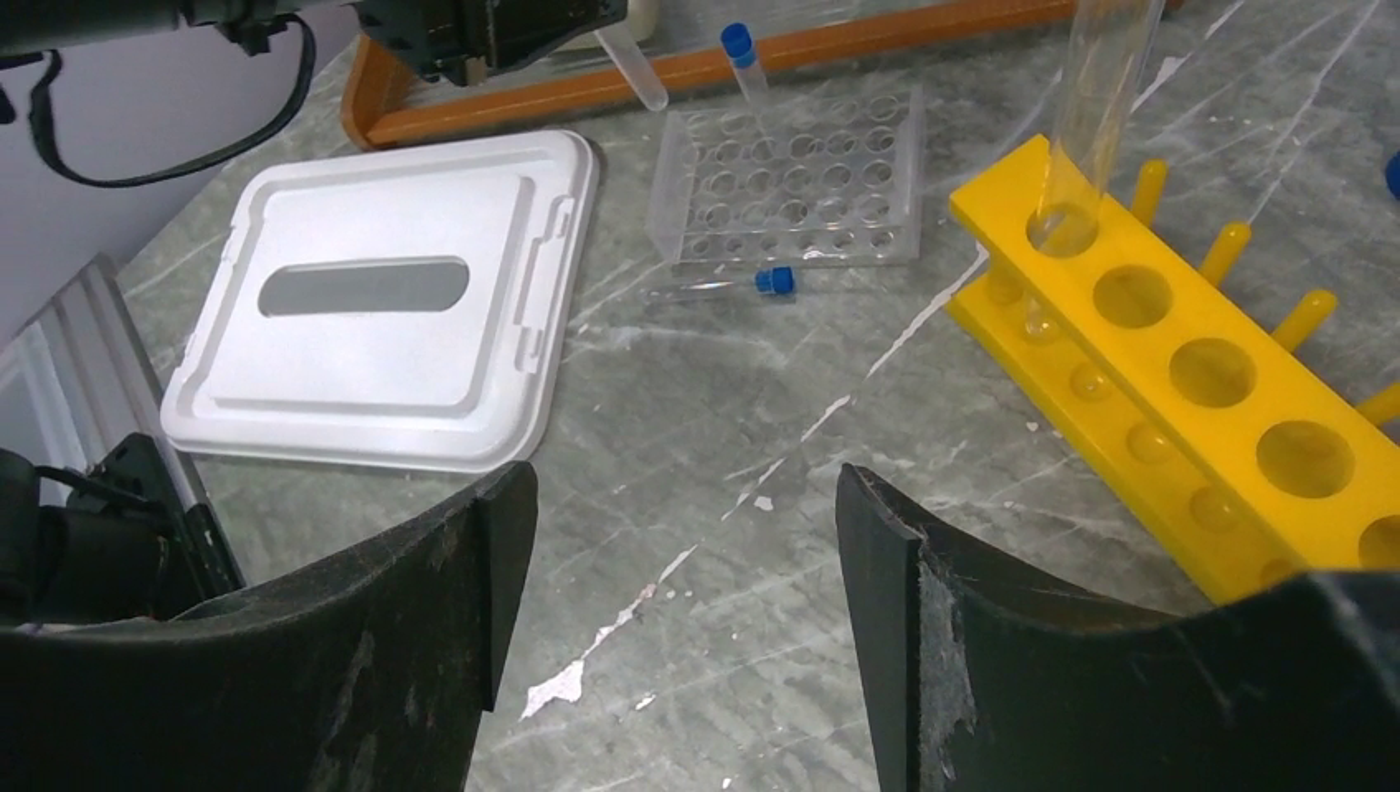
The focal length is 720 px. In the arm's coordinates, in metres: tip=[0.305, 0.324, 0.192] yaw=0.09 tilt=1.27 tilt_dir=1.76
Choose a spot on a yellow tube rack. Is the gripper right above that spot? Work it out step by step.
Yellow tube rack: at (1247, 462)
Going straight down, the gripper lands at: (831, 588)
Offset right in the image ≈ 0.133 m
Offset up in the image ≈ 0.017 m
Image right, in the arm's axes = (cos(yaw), sin(yaw)) = (cos(0.09), sin(0.09)) = (0.996, 0.090)
Image up, in the arm's axes = (-sin(yaw), cos(yaw)) = (-0.090, 0.996)
Move = offset right × image right + offset up × image up = 0.133 × (0.996, 0.090) + 0.017 × (-0.090, 0.996) = (0.131, 0.029) m
Target = tip + move = (0.305, 0.324) + (0.131, 0.029) = (0.436, 0.353) m
Length of the move = √(0.131² + 0.029²) = 0.134 m
Lined up (within 0.02 m)? 0.134 ≥ 0.02, so no
